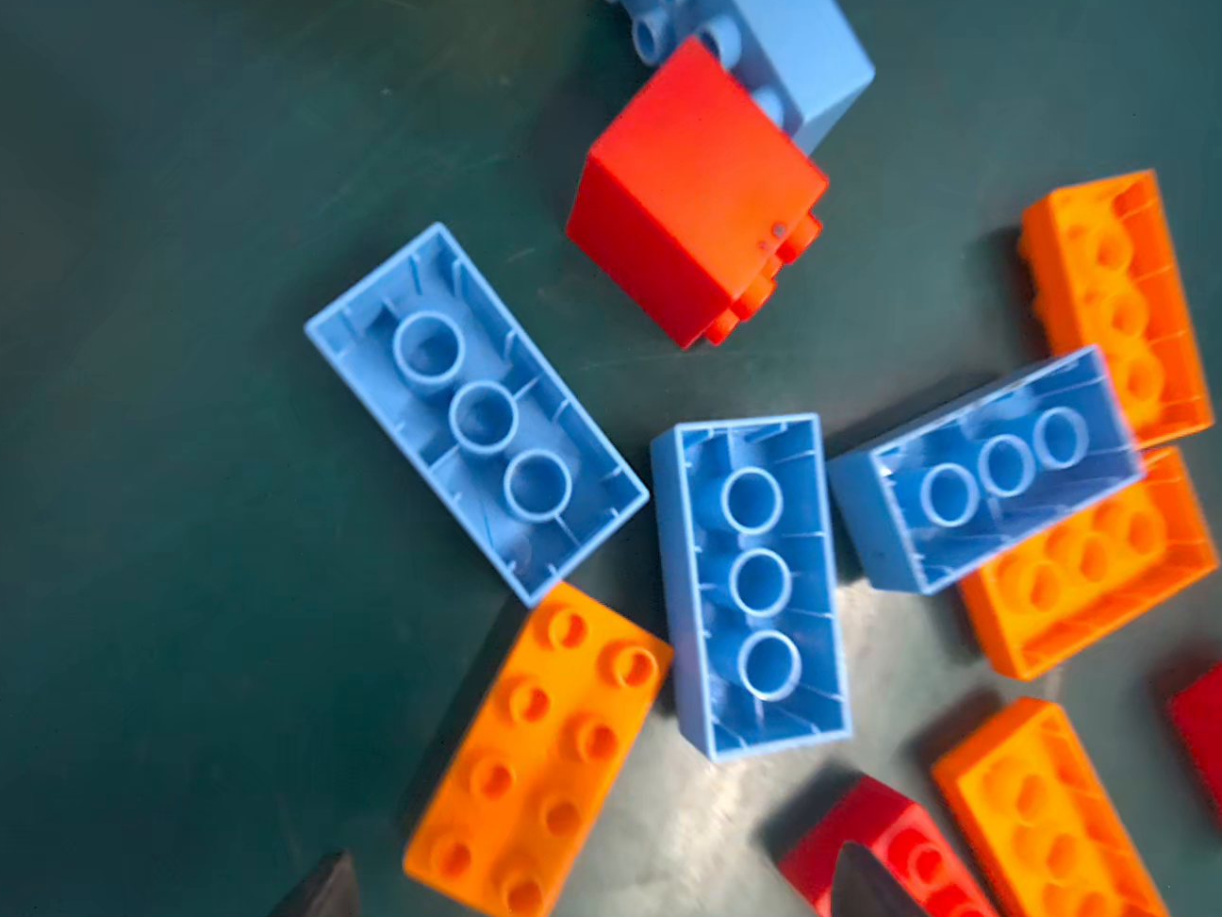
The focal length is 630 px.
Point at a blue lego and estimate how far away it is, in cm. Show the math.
Location: (419, 338)
Opposite edges: (416, 467), (548, 363)
Span in the image = √((548 - 416)² + (467 - 363)²) = 168 px
Physical span ≈ 3.2 cm
Depth = focal length × physical span / span in the image = 630 × 3.2 / 168 = 12.0 cm
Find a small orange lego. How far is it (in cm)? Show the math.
Location: (532, 774)
Opposite edges: (473, 722), (608, 791)
Span in the image = √((608 - 473)² + (791 - 722)²) = 152 px
Physical span ≈ 3.1 cm
Depth = focal length × physical span / span in the image = 630 × 3.1 / 152 = 12.8 cm
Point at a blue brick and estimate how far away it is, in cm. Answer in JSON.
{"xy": [739, 475], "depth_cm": 13.2}
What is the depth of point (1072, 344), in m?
0.160
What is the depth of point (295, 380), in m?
0.134
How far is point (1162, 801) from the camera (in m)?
0.172
